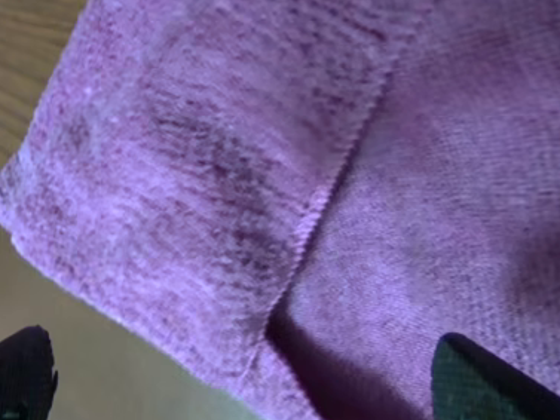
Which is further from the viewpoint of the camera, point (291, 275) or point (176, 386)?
point (176, 386)

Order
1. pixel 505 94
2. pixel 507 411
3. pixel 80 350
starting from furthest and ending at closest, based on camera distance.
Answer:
pixel 80 350
pixel 505 94
pixel 507 411

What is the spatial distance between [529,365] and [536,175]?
45mm

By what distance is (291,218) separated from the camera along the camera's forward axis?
5.55 inches

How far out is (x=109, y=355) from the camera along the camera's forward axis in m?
0.23

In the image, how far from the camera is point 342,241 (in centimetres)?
14.2

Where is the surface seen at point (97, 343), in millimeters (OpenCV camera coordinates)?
(-90, 66, 233)

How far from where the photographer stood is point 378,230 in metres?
0.14

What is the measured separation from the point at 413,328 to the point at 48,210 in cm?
14.1

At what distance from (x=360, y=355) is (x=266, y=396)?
0.04 metres

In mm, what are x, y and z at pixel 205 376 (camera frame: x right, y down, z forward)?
(-27, 60, 175)

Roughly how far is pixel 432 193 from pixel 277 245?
4.7 centimetres

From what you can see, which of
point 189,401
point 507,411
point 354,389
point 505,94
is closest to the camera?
point 507,411

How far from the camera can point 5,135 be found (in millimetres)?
238

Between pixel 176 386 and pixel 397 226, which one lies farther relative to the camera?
pixel 176 386

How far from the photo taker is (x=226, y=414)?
0.19 metres

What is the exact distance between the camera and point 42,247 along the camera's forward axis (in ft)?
0.64

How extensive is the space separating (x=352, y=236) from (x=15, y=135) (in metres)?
0.18

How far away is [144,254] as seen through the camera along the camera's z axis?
161 millimetres

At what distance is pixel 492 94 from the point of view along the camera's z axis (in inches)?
4.27

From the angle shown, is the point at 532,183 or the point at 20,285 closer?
the point at 532,183

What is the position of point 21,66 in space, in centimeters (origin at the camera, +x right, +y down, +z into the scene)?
(-12.2, -6.8, 21.5)

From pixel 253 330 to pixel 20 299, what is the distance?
182mm
